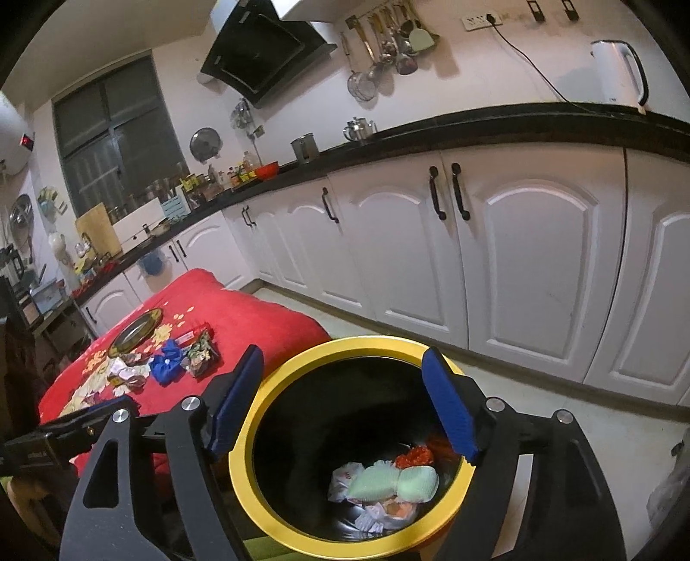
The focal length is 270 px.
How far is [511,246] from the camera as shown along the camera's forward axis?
0.48m

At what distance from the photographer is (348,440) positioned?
402mm

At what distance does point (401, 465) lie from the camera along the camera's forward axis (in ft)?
1.15

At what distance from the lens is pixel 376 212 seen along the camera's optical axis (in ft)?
2.36

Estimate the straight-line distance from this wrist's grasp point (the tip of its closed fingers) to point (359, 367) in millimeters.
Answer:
228

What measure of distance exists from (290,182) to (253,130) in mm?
1413

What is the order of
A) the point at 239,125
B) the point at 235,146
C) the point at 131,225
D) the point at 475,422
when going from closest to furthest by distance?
the point at 475,422 → the point at 131,225 → the point at 239,125 → the point at 235,146

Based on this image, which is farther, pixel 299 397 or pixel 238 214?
pixel 238 214

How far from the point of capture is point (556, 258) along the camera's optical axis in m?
0.40

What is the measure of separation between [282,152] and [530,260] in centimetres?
179.5

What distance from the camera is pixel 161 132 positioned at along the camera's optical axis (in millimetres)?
1685

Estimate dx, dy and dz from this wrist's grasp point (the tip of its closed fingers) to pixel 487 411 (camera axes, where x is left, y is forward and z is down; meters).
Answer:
(-0.046, -0.060, 0.005)

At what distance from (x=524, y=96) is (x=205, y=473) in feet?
3.69

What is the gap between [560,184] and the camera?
1.073ft

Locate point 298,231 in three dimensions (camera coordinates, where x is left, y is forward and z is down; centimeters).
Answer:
(18.8, 109.6, -21.8)

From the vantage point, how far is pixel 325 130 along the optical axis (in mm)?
1366

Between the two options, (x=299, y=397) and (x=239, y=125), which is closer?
(x=299, y=397)

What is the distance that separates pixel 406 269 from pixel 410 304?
13.2cm

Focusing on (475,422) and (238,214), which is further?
(238,214)

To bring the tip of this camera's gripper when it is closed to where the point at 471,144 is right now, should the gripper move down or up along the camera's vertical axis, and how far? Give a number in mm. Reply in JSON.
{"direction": "up", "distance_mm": 303}

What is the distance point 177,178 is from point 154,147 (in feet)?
1.38

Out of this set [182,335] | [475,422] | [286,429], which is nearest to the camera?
[475,422]

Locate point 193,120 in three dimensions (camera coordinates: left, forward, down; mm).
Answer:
(1374, 1799, -1495)

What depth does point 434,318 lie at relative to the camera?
2.598 feet

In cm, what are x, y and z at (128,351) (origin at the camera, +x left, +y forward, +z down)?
(46.8, 42.1, 15.0)

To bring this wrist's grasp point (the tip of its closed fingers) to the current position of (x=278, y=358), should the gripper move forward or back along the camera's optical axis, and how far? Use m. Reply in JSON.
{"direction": "forward", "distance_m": 0.201}

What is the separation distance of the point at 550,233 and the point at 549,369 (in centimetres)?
39.0
